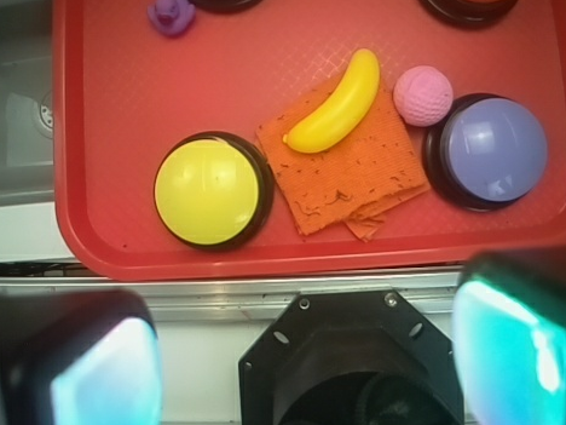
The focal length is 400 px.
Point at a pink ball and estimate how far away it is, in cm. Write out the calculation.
Location: (422, 96)
Opposite edges: (401, 75), (443, 117)
Size in pixels = sqrt((443 - 401)**2 + (117 - 75)**2) = 59 px
Physical size ~ 4.1 cm
Distance from the camera = focal length * physical size / size in pixels = 400 * 4.1 / 59 = 27.8 cm
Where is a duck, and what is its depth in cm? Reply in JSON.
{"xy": [168, 12], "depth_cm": 28.9}
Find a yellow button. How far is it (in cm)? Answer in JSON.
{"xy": [212, 189], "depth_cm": 26.1}
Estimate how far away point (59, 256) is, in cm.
29.7
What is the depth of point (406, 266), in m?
0.294
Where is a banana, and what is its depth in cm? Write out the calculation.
Location: (336, 103)
Opposite edges: (302, 152), (378, 63)
Size in pixels = sqrt((378 - 302)**2 + (152 - 63)**2) = 117 px
Physical size ~ 8.3 cm
Distance from the camera = focal length * physical size / size in pixels = 400 * 8.3 / 117 = 28.4 cm
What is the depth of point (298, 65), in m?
0.303
